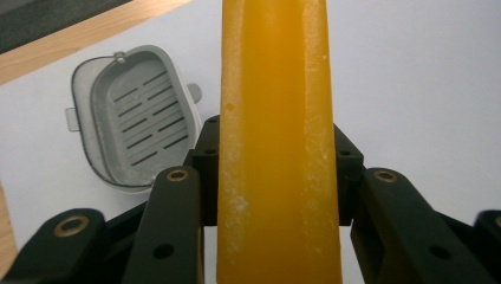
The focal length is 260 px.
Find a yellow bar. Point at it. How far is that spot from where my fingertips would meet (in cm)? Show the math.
Where the fingertips would meet: at (261, 131), depth ≈ 10.8 cm
Yellow bar: at (277, 221), depth ≈ 7.0 cm
Forward = object depth - fingertip depth = 7.0 - 10.8 = -3.8 cm
Right of the fingertips ≈ 0.3 cm
Down from the fingertips ≈ 2.6 cm
Total distance = √(forward² + right² + down²) = √((-3.8)² + 0.3² + 2.6²) = 4.6 cm
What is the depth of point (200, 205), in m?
0.066
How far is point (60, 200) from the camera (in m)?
0.230
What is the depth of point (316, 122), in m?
0.076
